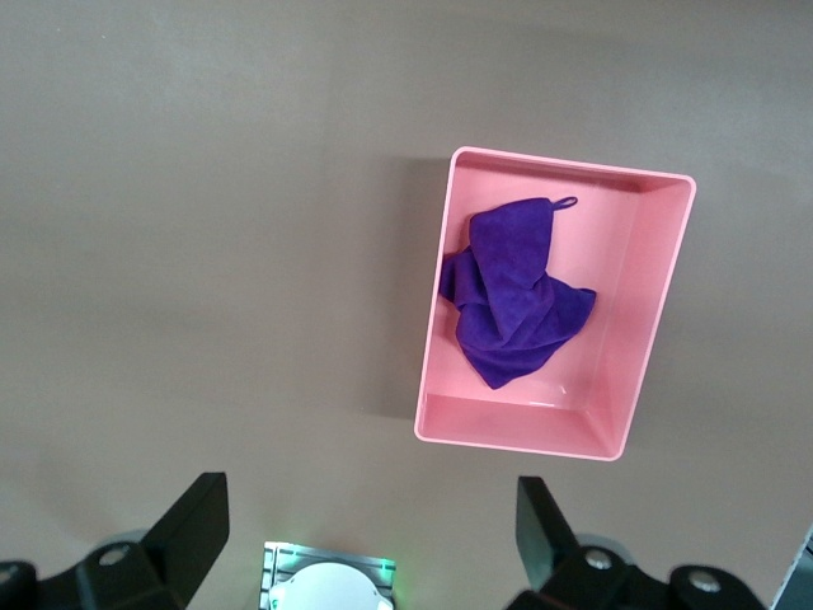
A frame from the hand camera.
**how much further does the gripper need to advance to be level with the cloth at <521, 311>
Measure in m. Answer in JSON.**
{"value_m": 0.394}

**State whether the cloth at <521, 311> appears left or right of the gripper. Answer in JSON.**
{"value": "right"}

